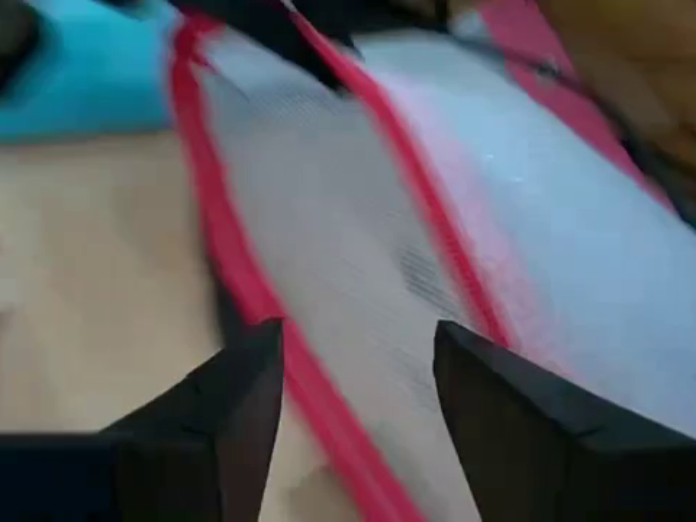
How far away does the spot at pixel (479, 367) sit from the point where this was shot? Round it.
3 inches.

Along the viewing direction, how far away is the spot at pixel (89, 266)?
A: 7 inches B: 12 inches C: 4 inches D: 2 inches
A

Using depth, how far is the spot at pixel (619, 150) from the spot at pixel (479, 367)?
A: 6 inches B: 9 inches
B

What's the distance from my viewpoint to the spot at pixel (28, 328)?
A: 6 inches B: 3 inches
A

depth of the spot at pixel (253, 67)
A: 9 inches B: 15 inches
A

Work out how far the spot at pixel (619, 150) is from the camera's viewpoint.
A: 5 inches B: 10 inches
B

